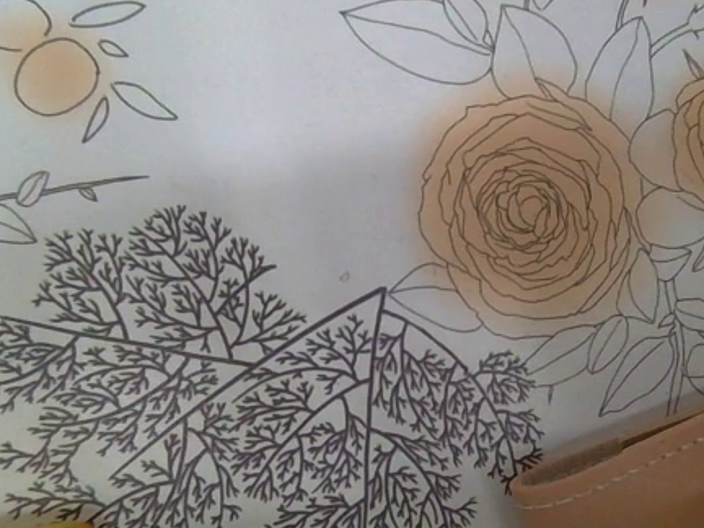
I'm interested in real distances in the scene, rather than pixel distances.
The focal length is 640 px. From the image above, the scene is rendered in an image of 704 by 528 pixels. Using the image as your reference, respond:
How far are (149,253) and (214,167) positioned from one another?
0.017 metres

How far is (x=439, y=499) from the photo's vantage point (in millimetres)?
99

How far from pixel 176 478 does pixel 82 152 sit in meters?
0.052

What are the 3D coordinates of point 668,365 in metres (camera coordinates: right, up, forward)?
(0.055, -0.017, 0.105)

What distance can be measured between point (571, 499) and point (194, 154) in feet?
0.257

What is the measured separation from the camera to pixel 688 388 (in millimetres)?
105

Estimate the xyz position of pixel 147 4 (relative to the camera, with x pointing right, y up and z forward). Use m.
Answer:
(-0.032, 0.041, 0.105)

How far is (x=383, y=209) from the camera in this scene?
0.104 m

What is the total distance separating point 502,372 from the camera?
0.102 m

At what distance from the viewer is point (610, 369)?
104mm

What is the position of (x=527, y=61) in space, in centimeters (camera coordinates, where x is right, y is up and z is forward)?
(3.0, 3.5, 10.9)

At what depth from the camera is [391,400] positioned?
100 mm

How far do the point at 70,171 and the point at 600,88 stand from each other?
0.289 feet

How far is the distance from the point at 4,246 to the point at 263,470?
51mm

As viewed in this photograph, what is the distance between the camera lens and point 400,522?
98 millimetres

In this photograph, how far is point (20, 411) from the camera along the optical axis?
0.312 ft

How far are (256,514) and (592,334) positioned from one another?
0.203 feet

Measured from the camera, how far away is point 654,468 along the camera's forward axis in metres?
0.091
